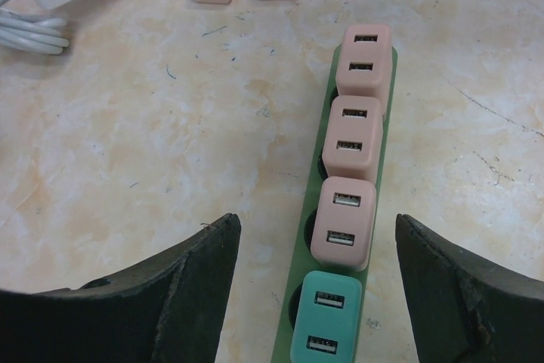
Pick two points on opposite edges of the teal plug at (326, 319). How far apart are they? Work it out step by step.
Actual size ≈ 2.6 cm
Edges: (296, 315), (357, 323)
Size in the image = sqrt((357 - 296)^2 + (323 - 315)^2) = 62 px
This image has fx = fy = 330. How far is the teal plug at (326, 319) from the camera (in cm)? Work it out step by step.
Depth = focal length * actual size / size in the image = 330 * 2.6 / 62 = 13.8 cm
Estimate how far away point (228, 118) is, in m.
0.263
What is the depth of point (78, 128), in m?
0.282
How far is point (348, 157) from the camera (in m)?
0.157
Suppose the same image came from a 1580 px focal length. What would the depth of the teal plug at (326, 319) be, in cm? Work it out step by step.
Depth = focal length * actual size / size in the image = 1580 * 2.6 / 62 = 66.3 cm
